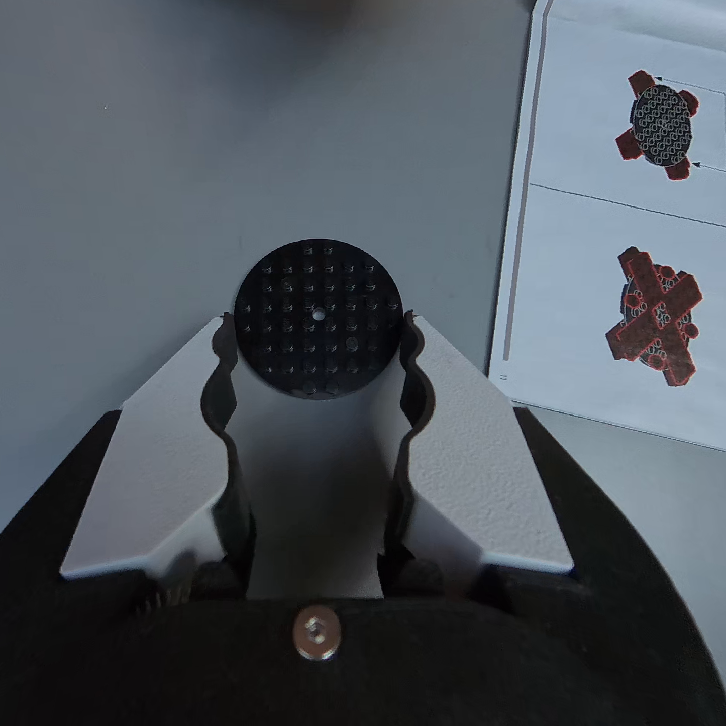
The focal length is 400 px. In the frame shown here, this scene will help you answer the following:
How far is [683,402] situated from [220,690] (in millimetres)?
182

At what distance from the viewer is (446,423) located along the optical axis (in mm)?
90

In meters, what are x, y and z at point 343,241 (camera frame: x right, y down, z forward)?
(-0.009, -0.050, 0.164)

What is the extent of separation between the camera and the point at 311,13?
0.628 ft

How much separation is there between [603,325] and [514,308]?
0.035 metres

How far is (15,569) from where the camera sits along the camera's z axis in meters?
0.057

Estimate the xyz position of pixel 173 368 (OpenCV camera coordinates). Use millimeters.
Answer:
(-49, 1, 99)

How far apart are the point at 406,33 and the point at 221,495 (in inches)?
8.94

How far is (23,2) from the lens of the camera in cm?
17.3

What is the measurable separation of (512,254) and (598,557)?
0.131m

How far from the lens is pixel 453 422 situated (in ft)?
0.296

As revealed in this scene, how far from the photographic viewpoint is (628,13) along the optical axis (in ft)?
0.676

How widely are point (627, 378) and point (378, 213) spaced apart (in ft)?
0.380

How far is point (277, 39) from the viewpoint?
185mm

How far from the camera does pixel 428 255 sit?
0.550 feet

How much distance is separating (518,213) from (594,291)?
44 millimetres

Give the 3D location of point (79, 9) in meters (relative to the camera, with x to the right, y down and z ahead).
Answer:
(-0.136, -0.170, 0.176)

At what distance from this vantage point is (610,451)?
0.157 meters
